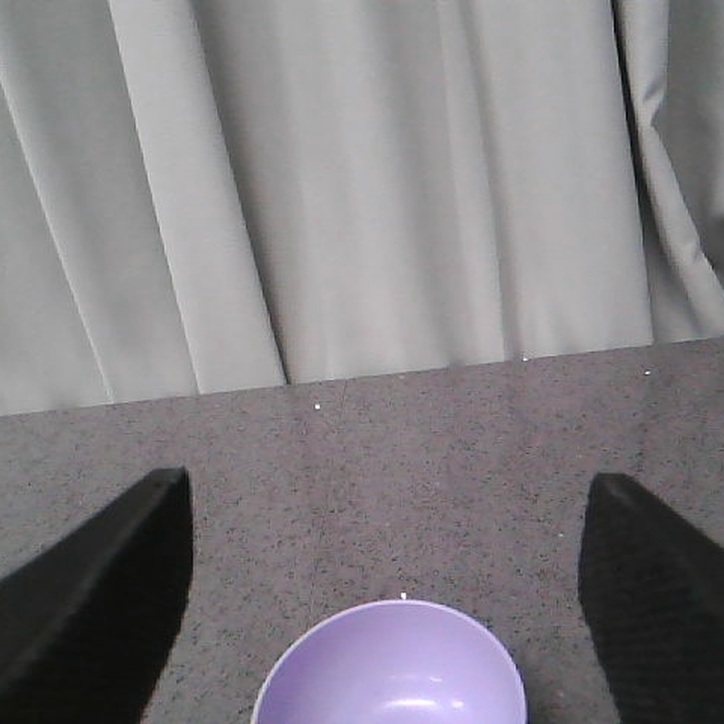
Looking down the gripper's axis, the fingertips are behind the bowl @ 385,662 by 8.8 in.
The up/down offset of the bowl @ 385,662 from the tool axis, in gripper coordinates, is 9.9 in down.
